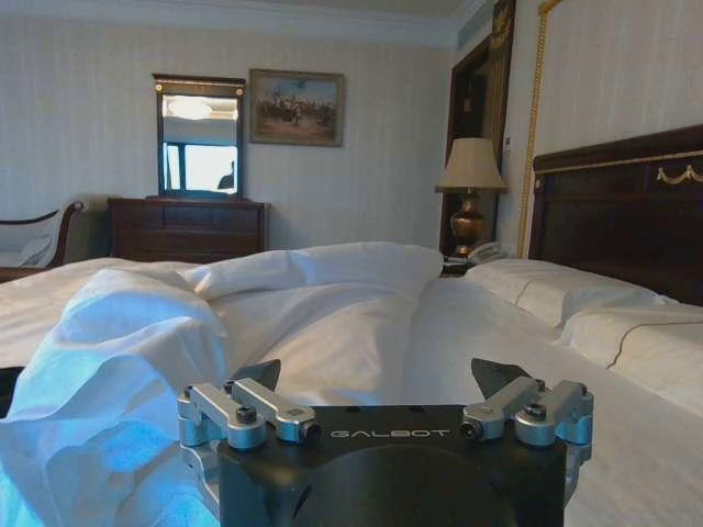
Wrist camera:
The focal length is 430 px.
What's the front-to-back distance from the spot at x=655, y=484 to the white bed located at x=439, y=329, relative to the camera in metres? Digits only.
0.68
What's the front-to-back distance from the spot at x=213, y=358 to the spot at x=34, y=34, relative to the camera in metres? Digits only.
3.13
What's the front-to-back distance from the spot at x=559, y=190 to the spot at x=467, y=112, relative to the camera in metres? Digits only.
1.65
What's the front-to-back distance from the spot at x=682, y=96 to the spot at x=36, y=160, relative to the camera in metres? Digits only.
2.17
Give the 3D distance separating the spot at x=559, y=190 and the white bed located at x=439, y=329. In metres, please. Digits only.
1.18
